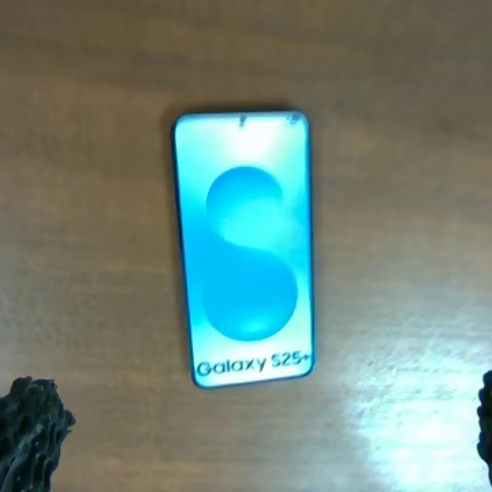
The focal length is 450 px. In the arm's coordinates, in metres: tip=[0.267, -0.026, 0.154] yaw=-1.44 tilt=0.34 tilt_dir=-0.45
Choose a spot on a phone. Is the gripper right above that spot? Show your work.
Phone: at (242, 151)
Where the gripper would land: (219, 256)
Error right in the picture ≈ 0.013 m
Error up in the picture ≈ 0.059 m
Picture right, in the arm's axes = (cos(yaw), sin(yaw)) = (cos(-1.44), sin(-1.44)) = (0.130, -0.991)
Picture up, in the arm's axes = (-sin(yaw), cos(yaw)) = (0.991, 0.130)
Move = error right × picture right + error up × picture up = 0.013 × (0.130, -0.991) + 0.059 × (0.991, 0.130) = (0.060, -0.005) m
Target = tip + move = (0.267, -0.026) + (0.060, -0.005) = (0.327, -0.031) m
Length of the move = √(0.060² + (-0.005)²) = 0.060 m
Lined up (within 0.02 m)? 0.060 ≥ 0.02, so no
